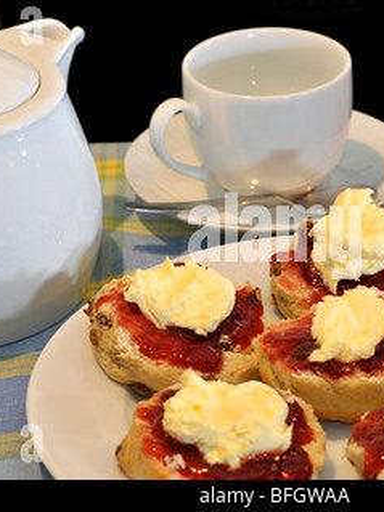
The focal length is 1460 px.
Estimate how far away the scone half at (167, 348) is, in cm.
55.4
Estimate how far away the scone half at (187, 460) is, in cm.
50.3
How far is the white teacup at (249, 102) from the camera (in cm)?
67.0
